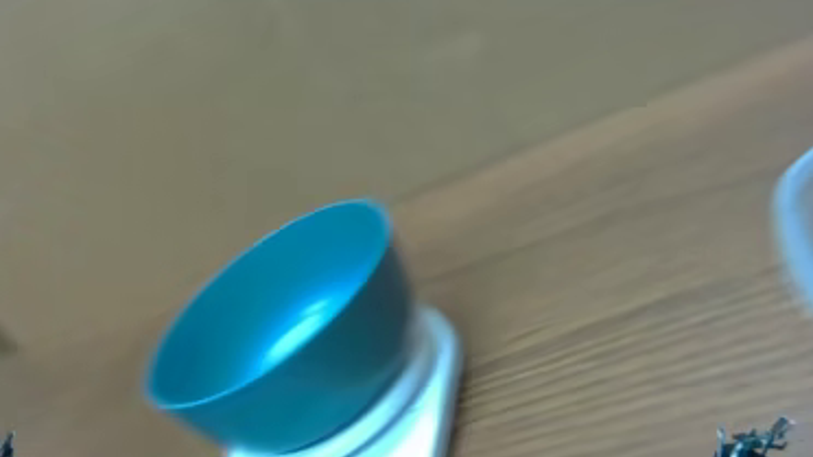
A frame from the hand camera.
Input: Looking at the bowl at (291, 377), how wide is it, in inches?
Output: I'd put it at 5.3 in.
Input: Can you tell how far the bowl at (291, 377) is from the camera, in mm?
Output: Close to 332 mm.
